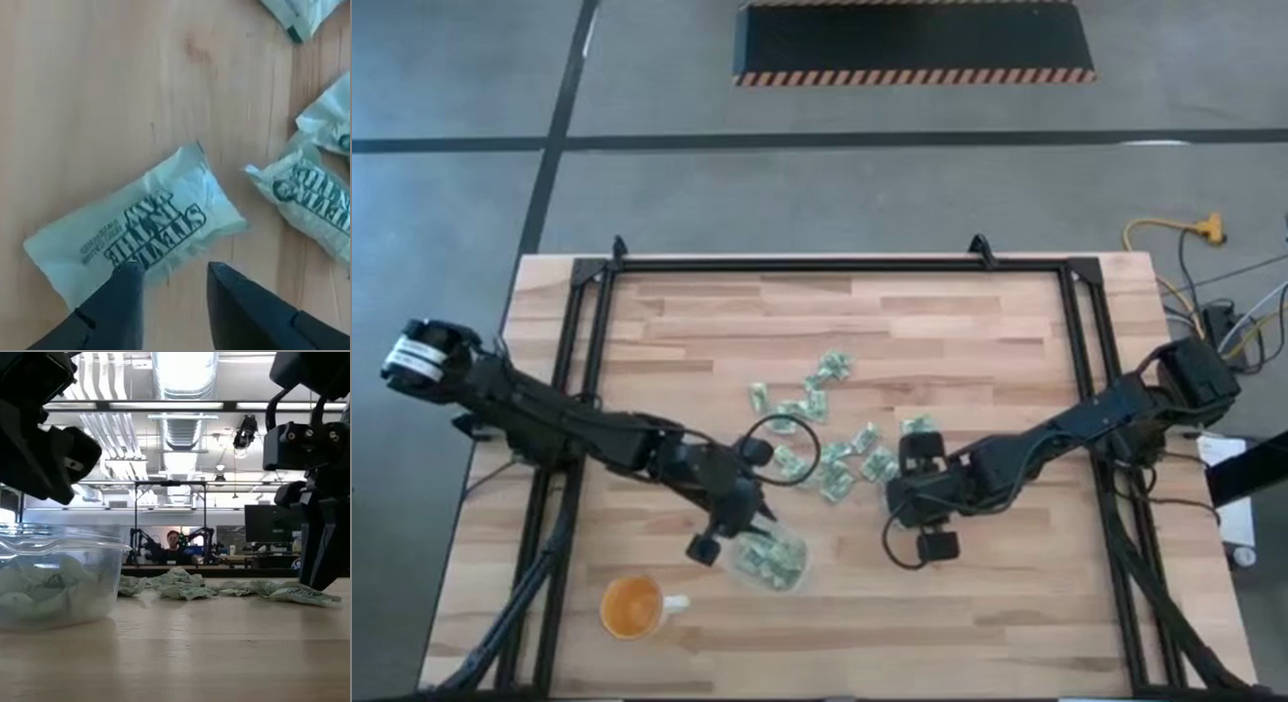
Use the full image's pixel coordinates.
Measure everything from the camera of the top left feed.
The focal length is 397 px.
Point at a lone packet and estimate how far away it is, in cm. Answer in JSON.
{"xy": [100, 261], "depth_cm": 11.5}
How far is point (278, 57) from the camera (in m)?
0.13
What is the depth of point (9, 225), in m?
0.12
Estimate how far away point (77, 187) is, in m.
0.12
